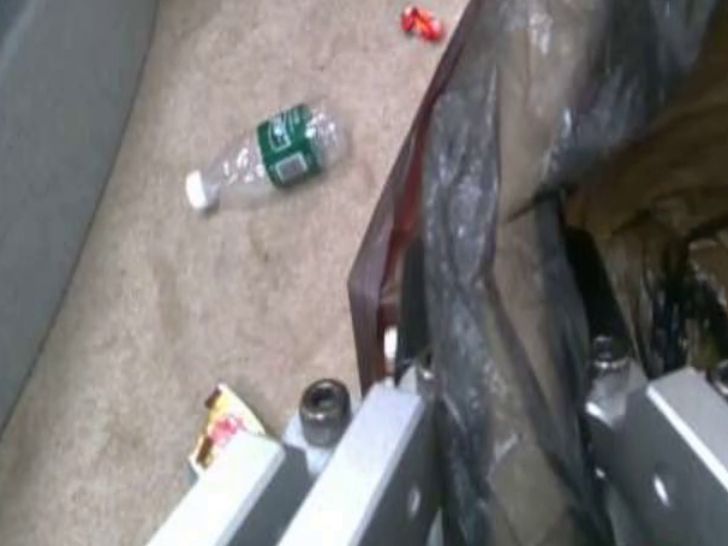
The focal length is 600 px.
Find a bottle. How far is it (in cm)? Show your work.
Location: (300, 141)
Endpoints: (188, 199), (338, 123)
Span in pixels = √((338 - 188)² + (199 - 123)²) = 168 px
True span ≈ 19.0 cm
Depth = focal length × true span / span in pixels = 600 × 19.0 / 168 = 67.9 cm
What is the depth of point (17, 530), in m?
0.574
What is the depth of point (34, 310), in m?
0.638
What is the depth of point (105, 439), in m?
0.610
